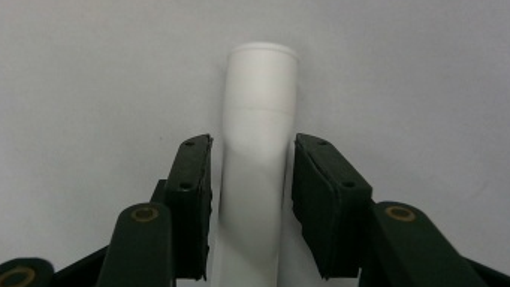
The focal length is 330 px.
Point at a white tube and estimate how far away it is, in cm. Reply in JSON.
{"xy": [256, 117], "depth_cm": 8.8}
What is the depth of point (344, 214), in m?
0.069
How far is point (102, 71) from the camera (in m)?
0.129
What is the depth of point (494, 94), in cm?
11.7
